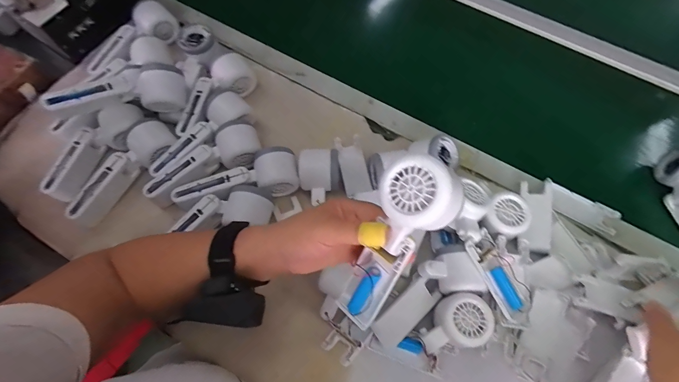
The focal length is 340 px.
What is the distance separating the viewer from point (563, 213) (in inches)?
18.72

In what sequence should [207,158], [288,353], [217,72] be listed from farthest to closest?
[217,72]
[207,158]
[288,353]

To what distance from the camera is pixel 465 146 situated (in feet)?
1.703

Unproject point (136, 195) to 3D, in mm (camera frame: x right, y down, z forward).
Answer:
(-280, 6, 465)

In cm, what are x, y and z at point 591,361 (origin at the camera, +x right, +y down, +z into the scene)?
(29.4, 19.9, 39.3)

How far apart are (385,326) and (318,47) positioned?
3.045ft

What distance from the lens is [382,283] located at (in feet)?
1.008

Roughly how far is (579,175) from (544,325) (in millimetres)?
297

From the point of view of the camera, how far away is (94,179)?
436mm

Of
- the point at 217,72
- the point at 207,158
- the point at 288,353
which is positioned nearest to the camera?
the point at 288,353

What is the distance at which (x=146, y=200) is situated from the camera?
0.462m

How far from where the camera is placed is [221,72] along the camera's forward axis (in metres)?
0.515

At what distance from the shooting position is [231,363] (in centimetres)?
38.1

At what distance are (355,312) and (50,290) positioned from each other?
10.86 inches

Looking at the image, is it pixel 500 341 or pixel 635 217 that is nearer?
pixel 500 341

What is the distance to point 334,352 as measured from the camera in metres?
0.399

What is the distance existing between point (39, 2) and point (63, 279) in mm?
426

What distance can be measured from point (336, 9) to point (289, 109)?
0.497 meters

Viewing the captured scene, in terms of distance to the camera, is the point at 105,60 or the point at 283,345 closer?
the point at 283,345

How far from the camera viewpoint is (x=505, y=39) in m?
0.548

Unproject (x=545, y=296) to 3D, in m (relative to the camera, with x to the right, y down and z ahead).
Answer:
(0.248, 0.126, 0.406)

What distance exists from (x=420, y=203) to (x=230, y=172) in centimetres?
28.9

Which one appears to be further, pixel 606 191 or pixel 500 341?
pixel 606 191
